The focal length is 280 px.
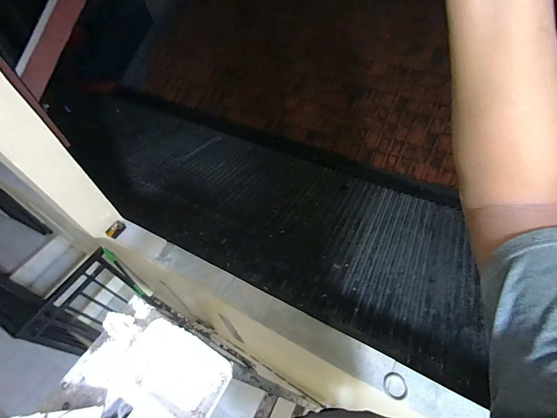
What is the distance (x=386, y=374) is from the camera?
115.6 cm

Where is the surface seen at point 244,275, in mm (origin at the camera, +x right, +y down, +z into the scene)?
(-347, 688, 2868)

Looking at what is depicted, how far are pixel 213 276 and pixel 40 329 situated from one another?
1.336 m

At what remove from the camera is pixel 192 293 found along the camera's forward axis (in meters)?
1.847

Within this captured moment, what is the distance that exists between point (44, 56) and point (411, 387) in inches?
80.71

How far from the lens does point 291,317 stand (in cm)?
130.2

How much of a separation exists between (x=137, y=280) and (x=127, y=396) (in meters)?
2.102

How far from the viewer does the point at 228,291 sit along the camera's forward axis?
4.680ft

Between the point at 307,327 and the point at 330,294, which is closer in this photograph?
the point at 307,327

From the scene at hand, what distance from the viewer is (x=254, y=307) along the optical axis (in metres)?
1.353

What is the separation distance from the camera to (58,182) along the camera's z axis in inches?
51.69

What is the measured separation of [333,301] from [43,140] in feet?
7.596

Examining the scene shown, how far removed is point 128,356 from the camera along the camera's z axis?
19.26 inches

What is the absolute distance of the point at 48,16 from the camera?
116.6 cm

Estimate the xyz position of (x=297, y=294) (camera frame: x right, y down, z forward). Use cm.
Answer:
(17.7, 78.9, 255.7)

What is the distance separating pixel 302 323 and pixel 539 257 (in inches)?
45.42

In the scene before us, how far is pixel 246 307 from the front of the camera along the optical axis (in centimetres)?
136.8

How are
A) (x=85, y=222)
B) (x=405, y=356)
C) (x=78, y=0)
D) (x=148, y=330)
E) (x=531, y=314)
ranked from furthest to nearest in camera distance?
(x=405, y=356) > (x=85, y=222) > (x=78, y=0) > (x=148, y=330) > (x=531, y=314)

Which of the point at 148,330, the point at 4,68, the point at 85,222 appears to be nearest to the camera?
the point at 148,330

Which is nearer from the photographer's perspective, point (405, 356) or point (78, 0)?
point (78, 0)

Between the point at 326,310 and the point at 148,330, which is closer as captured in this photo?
the point at 148,330

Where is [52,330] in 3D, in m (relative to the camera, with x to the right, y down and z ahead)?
(-1.579, 0.851, 1.942)

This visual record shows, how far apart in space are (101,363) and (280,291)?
212.3 cm
